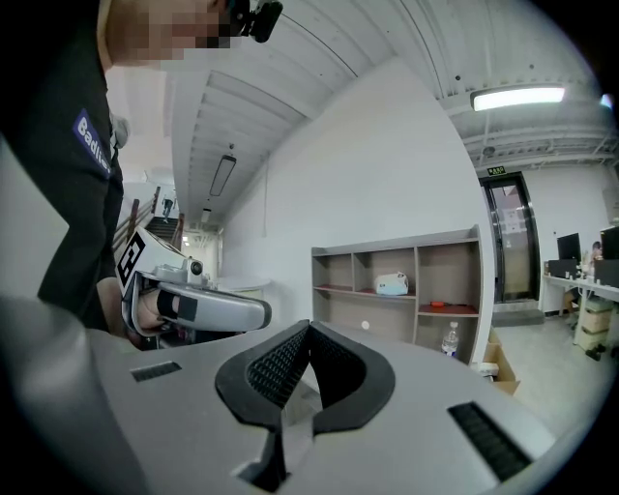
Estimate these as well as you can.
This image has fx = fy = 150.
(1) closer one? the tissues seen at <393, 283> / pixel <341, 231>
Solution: the tissues seen at <393, 283>
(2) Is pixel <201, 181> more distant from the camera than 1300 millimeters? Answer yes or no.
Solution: yes
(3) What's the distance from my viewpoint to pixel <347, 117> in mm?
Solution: approximately 966 millimeters
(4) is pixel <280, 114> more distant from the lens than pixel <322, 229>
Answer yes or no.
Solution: yes
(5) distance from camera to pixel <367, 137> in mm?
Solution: approximately 841 millimeters
